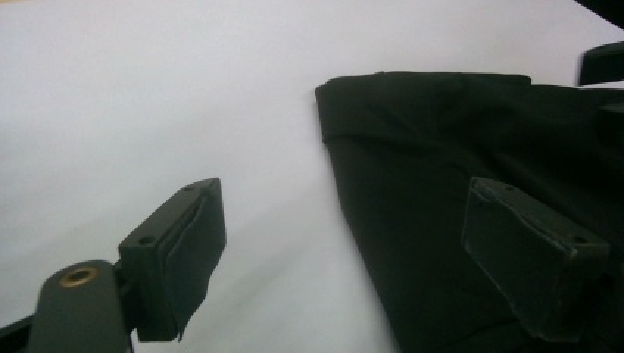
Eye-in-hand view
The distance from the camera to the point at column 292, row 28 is 0.26 m.
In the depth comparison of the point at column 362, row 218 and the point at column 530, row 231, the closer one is the point at column 530, row 231.
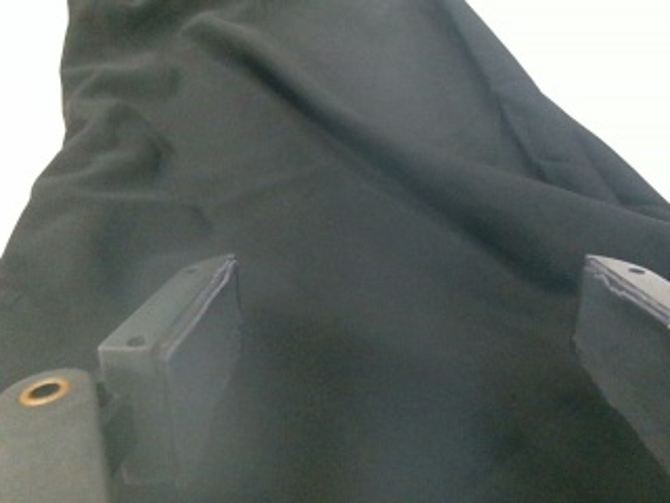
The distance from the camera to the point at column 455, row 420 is 0.11 m.
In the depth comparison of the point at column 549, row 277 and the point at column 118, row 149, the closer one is the point at column 549, row 277.
